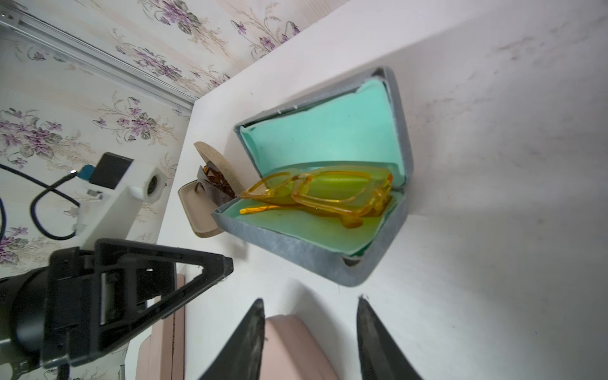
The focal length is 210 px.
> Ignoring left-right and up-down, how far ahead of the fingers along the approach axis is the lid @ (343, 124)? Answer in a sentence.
Only counting the approach direction, the lid @ (343, 124) is forward of the fingertip plane by 7.8cm.
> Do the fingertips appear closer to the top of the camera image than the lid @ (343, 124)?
No.
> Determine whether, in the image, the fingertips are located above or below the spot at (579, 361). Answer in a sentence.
In the image, the fingertips are above the spot at (579, 361).
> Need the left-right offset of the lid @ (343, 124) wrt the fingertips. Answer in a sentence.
Compared with the fingertips, the lid @ (343, 124) sits off to the side by 2.4cm to the right.
